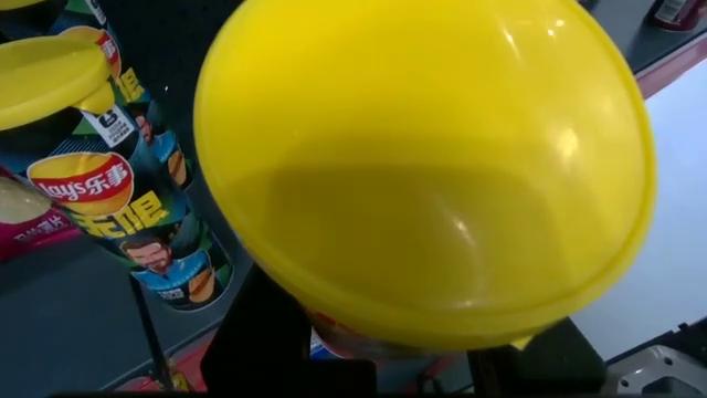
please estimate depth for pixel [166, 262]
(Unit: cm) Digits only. 23.9
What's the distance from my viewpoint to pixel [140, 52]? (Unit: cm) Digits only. 40.8
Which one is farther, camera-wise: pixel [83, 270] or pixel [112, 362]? pixel [83, 270]
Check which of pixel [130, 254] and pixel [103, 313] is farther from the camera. pixel [103, 313]
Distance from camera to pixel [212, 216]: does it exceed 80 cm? No.
